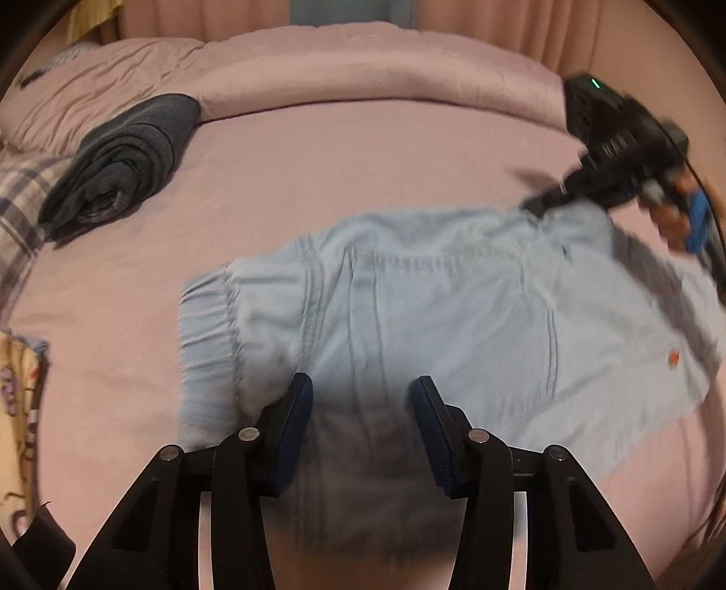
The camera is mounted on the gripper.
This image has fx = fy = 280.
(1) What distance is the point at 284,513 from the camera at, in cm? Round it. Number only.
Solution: 9
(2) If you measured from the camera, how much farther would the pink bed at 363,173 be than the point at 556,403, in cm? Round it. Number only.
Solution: 10
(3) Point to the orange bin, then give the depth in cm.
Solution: Can't see any orange bin
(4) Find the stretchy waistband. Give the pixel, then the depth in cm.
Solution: 208,345, 13 centimetres
